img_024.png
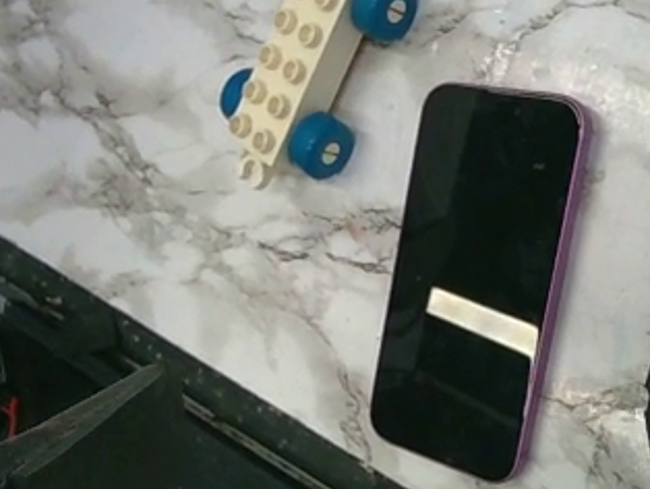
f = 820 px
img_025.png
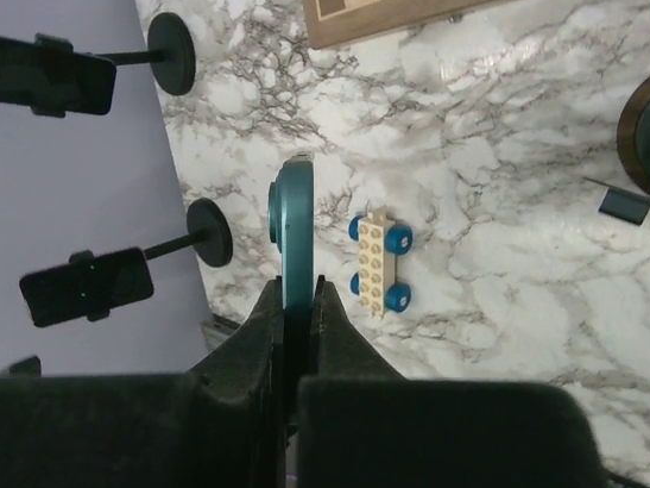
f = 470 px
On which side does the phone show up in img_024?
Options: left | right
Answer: right
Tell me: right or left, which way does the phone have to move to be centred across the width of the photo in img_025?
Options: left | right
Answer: right
